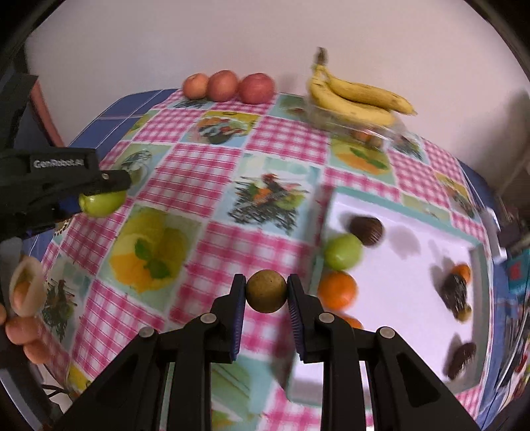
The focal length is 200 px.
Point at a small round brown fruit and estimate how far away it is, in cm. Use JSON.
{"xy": [267, 291], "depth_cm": 10.8}
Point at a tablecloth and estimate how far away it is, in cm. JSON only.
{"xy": [212, 186], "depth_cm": 24.8}
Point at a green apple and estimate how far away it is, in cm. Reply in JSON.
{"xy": [343, 251], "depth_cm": 16.3}
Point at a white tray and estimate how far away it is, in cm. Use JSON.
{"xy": [407, 265], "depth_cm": 19.3}
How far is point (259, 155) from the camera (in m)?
0.270
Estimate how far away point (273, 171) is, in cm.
25.9
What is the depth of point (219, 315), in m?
0.079
